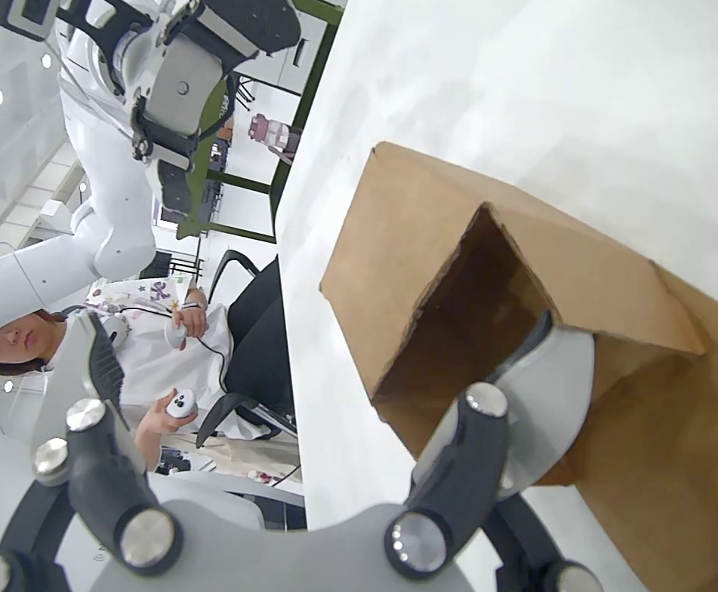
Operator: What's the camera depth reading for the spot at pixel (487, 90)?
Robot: The z-distance from the camera to the spot at pixel (487, 90) is 21.8 centimetres.
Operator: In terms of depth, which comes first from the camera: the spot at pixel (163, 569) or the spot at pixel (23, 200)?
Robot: Weighing the spot at pixel (163, 569) against the spot at pixel (23, 200) for camera distance, the nearer is the spot at pixel (163, 569).
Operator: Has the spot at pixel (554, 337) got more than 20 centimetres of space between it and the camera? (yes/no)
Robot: no
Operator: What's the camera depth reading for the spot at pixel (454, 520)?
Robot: In camera coordinates, the spot at pixel (454, 520) has a depth of 6.6 centimetres.
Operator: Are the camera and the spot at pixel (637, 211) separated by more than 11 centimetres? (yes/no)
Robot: yes
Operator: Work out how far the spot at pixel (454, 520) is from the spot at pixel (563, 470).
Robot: The Euclidean distance from the spot at pixel (454, 520) to the spot at pixel (563, 470) measures 10.6 centimetres.
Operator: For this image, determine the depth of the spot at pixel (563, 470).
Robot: The distance from the camera to the spot at pixel (563, 470) is 14.7 centimetres.
